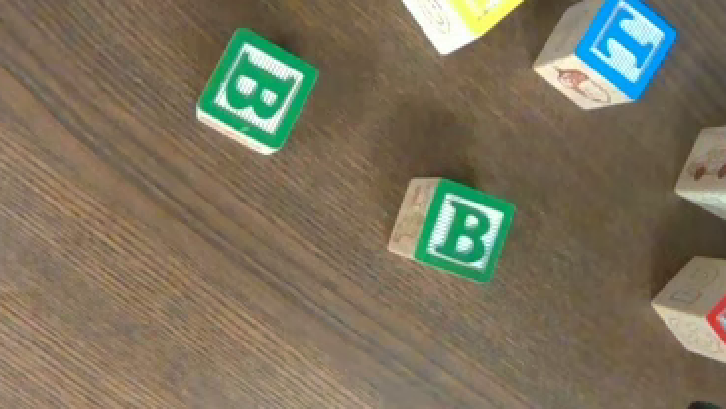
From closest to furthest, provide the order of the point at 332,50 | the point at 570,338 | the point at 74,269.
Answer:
the point at 74,269 → the point at 332,50 → the point at 570,338

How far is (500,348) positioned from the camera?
261 mm

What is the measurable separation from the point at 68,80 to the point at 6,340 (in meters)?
0.093

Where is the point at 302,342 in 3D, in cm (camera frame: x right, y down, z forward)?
(-2.3, 5.2, 24.1)

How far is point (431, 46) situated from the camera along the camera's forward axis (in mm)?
250

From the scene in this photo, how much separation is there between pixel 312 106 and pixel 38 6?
3.96 inches

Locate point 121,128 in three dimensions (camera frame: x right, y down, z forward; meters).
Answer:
(-0.085, -0.027, 0.223)

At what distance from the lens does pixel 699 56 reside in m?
0.278

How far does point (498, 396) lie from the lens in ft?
0.857

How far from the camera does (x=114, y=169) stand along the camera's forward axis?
223 millimetres

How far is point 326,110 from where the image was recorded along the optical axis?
0.241 m

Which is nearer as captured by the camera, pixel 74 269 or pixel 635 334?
pixel 74 269

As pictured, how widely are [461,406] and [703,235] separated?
12.7 centimetres

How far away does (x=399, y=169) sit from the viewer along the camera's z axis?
0.814ft

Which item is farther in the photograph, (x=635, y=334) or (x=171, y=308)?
(x=635, y=334)

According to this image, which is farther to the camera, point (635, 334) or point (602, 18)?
point (635, 334)

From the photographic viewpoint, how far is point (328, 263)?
9.55 inches

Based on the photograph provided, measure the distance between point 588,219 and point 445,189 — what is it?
0.261 feet

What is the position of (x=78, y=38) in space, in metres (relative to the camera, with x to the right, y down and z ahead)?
(-0.099, -0.058, 0.219)

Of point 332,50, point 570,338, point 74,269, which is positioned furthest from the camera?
point 570,338

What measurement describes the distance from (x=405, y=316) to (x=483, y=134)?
77 millimetres

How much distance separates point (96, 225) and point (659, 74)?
0.230 meters

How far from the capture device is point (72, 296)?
8.67 inches
